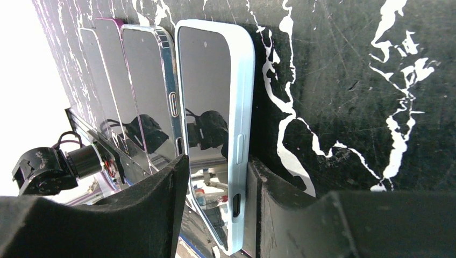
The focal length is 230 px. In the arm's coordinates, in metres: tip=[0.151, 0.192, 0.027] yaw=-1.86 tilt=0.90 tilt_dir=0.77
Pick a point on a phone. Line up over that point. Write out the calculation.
Phone: pixel (214, 44)
Going straight down, the gripper lands at: (220, 156)
Error right in the image ≈ -0.004 m
Error up in the image ≈ 0.069 m
Image right, in the arm's axes = (cos(yaw), sin(yaw)) = (cos(-1.86), sin(-1.86)) = (-0.285, -0.958)
Image up, in the arm's axes = (-sin(yaw), cos(yaw)) = (0.958, -0.285)
Move = error right × image right + error up × image up = -0.004 × (-0.285, -0.958) + 0.069 × (0.958, -0.285) = (0.067, -0.016) m
New position = tip + move = (0.151, 0.192) + (0.067, -0.016) = (0.218, 0.176) m
Distance to move = √(0.067² + (-0.016)²) = 0.069 m
Lined up before the move (within 0.02 m)? 0.069 ≥ 0.02, so no
